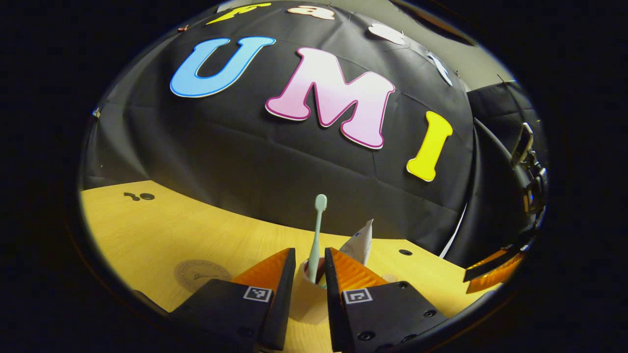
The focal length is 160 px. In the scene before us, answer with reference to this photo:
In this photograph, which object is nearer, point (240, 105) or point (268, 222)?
point (240, 105)

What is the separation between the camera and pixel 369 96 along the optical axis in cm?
39.6

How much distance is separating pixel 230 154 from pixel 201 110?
0.18m

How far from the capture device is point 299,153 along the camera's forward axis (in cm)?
41.0

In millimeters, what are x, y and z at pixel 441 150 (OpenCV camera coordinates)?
(529, -138, 479)

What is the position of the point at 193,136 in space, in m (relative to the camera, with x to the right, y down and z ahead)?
(-0.354, -0.145, 0.345)

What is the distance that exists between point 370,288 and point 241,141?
429 mm

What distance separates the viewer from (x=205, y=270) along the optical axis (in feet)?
0.54

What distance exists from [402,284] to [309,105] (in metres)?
0.43

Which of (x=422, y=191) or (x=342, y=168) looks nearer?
(x=342, y=168)

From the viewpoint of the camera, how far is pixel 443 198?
53.2 centimetres

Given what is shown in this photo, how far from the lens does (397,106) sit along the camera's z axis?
422mm

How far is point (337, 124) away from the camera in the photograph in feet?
1.31

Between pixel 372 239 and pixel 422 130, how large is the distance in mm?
508

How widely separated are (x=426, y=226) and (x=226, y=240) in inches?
30.44

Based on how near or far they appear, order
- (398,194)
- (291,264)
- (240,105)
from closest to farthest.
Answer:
(291,264) → (240,105) → (398,194)

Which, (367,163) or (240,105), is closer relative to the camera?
(240,105)

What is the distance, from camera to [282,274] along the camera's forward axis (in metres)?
0.09

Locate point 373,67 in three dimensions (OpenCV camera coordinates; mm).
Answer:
(207, -444, 379)

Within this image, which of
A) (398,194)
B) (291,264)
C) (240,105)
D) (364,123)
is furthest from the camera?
(398,194)

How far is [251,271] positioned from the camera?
8.8cm

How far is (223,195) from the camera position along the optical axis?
17.09 inches

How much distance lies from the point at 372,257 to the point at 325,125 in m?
0.43
